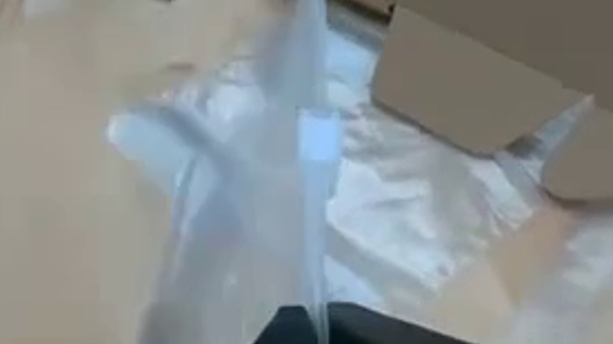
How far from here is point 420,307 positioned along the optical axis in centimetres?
25.7

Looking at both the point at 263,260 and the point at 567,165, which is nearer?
the point at 263,260

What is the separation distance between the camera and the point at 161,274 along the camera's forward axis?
268 mm

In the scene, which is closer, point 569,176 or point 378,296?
point 378,296

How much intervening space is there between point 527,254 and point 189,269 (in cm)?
12.7

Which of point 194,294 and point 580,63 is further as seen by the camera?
point 580,63

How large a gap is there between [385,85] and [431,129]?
0.107 ft

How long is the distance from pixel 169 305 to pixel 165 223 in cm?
4.2

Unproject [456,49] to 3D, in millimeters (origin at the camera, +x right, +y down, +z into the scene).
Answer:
(67, -55, 335)

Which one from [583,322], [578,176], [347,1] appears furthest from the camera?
[347,1]

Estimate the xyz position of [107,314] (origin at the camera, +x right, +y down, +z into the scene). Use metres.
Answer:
(-0.073, 0.052, 0.254)

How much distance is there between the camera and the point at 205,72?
1.203ft

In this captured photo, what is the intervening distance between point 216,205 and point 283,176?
0.032m

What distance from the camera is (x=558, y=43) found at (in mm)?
314

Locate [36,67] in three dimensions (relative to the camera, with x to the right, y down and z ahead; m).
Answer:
(-0.144, -0.055, 0.373)

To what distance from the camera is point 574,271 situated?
0.883 ft

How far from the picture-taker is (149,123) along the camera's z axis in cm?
33.6

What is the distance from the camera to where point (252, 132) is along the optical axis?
1.081ft

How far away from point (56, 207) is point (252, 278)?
9.3 centimetres

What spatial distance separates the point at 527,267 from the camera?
0.888ft

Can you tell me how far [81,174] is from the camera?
0.310m

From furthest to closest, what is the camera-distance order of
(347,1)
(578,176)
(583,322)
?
(347,1)
(578,176)
(583,322)

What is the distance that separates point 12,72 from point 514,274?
268mm
